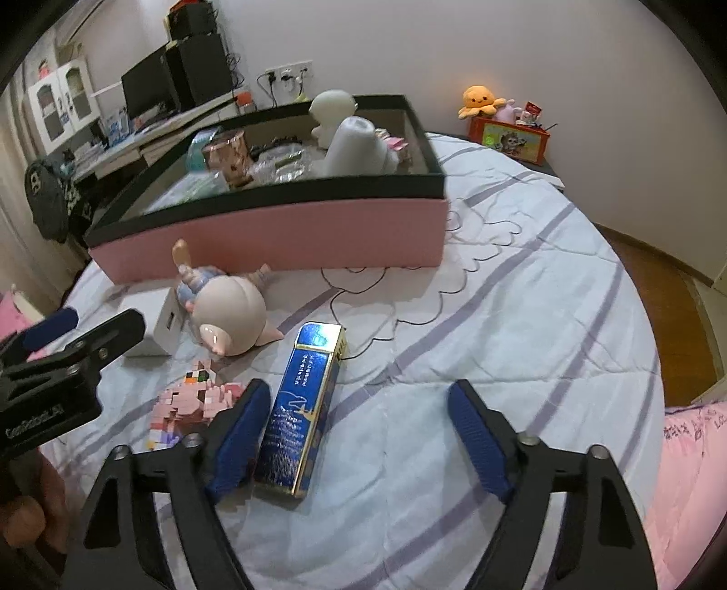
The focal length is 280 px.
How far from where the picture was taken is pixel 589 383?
0.10 metres

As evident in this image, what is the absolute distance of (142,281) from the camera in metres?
0.18

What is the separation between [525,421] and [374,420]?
6.8cm

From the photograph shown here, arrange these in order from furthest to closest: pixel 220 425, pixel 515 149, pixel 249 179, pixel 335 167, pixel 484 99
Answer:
1. pixel 515 149
2. pixel 484 99
3. pixel 249 179
4. pixel 335 167
5. pixel 220 425

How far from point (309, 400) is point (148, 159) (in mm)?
1377

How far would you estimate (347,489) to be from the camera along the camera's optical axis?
9.5 cm

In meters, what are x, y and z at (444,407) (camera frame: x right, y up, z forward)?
(0.037, -0.041, 0.112)

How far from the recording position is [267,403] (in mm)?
110

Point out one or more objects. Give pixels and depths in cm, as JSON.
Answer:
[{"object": "blue foil box", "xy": [302, 408], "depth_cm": 10.7}, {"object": "bedspread", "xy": [522, 291], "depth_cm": 14.3}]

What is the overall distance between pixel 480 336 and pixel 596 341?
77 mm

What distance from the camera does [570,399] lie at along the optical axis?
0.10 metres

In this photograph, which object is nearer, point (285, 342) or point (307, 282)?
point (285, 342)

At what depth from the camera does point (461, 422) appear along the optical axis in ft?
0.31

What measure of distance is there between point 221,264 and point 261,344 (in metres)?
0.07

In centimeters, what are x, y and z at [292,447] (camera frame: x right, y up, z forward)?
(-2.5, -5.2, 9.7)

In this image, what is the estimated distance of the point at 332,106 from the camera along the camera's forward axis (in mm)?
232

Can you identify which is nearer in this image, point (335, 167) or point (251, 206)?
point (251, 206)

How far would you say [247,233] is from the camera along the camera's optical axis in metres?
0.15
